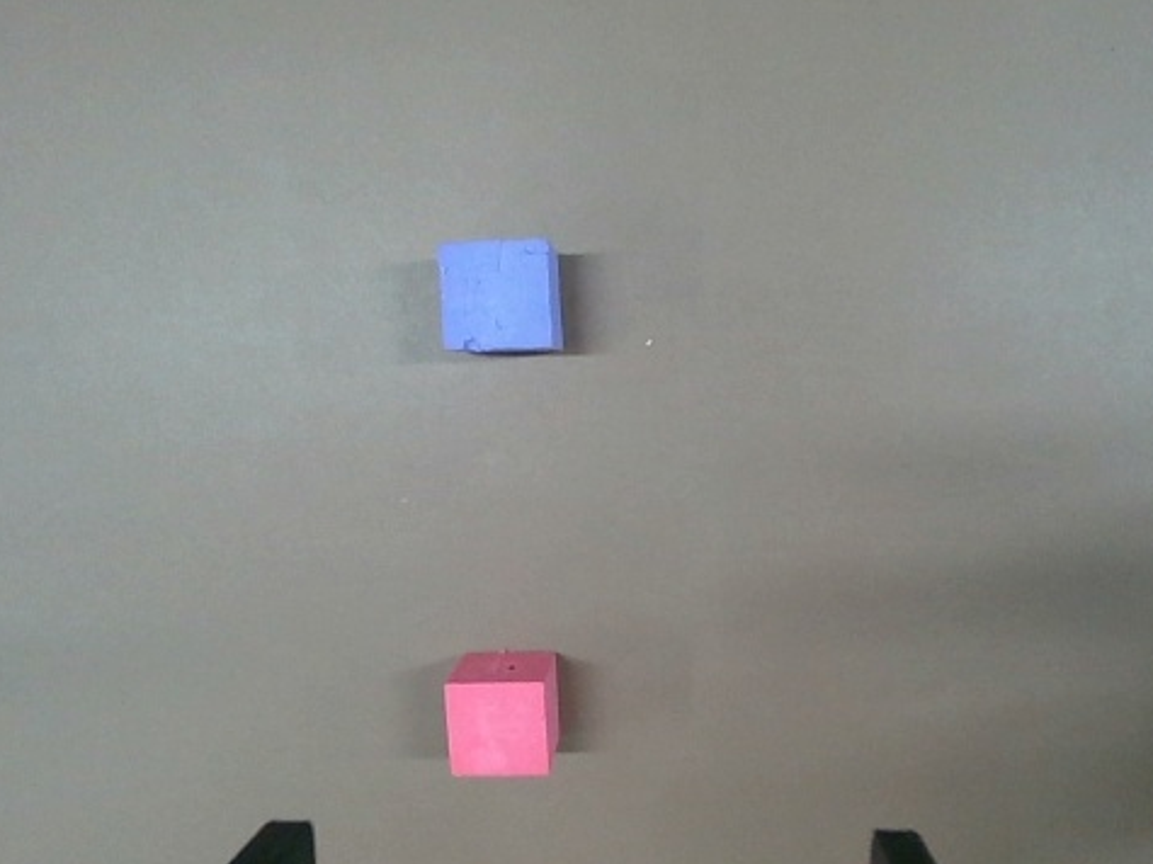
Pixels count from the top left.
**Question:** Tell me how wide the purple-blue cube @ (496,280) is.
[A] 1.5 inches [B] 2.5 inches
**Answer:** [B] 2.5 inches

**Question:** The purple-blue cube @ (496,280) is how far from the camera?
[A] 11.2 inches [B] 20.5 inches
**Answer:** [B] 20.5 inches

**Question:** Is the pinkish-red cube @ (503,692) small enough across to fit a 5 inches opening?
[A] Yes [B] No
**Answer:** [A] Yes

